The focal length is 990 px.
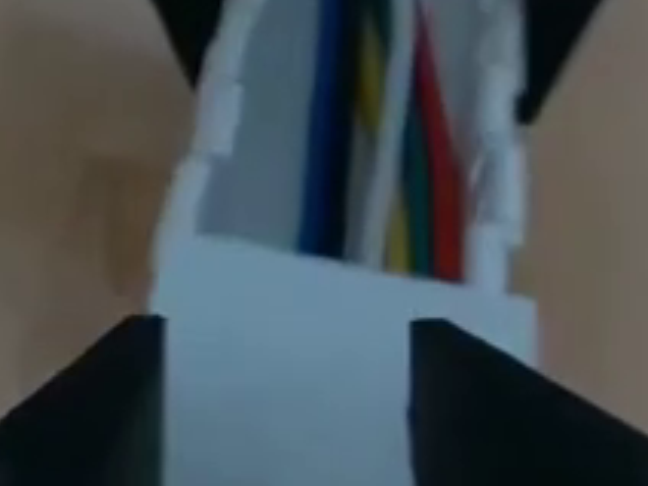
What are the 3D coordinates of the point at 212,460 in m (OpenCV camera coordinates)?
(-0.014, 0.027, 0.124)

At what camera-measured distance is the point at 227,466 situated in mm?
124

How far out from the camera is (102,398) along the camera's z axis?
0.08 meters

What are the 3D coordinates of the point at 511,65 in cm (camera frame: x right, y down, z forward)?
(2.9, -2.8, 16.3)

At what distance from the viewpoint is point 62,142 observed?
0.650ft

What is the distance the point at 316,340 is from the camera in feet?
0.43

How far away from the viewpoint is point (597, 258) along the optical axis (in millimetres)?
207

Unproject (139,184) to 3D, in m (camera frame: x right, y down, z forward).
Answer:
(-0.038, -0.012, 0.197)

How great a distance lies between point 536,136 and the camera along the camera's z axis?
0.712 feet

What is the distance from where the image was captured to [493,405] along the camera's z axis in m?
0.09

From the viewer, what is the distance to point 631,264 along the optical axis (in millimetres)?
207

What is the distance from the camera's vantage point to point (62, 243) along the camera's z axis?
18.8 cm
